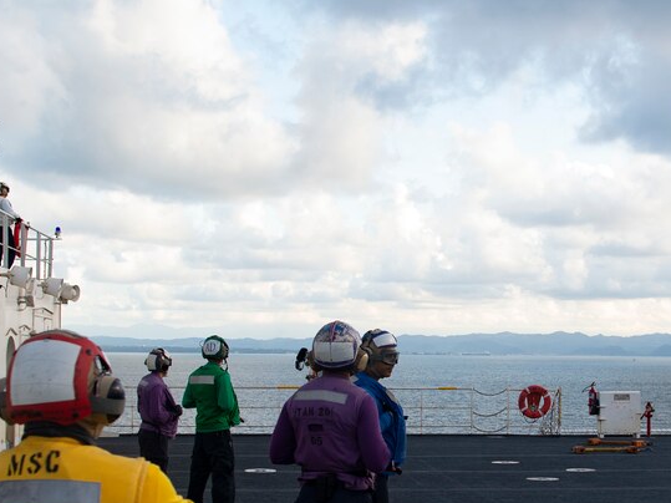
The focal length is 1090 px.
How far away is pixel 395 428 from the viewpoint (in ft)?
24.6

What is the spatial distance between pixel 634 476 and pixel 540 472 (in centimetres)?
168

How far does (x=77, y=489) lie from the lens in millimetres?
3046

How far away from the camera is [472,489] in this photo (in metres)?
16.3

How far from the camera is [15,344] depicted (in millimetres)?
21739

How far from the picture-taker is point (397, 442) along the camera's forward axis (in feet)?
24.7

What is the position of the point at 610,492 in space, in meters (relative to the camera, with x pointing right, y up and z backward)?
(4.16, -3.66, -15.92)

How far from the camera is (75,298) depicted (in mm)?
23935

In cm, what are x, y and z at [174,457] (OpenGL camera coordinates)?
(-311, -412, -2220)

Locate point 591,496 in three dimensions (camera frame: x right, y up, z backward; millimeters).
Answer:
(3764, -3603, -15480)

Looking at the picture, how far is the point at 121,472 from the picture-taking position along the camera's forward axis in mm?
3062

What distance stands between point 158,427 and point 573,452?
12832 mm

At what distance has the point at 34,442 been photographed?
3170 mm

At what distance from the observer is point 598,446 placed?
23.6 meters
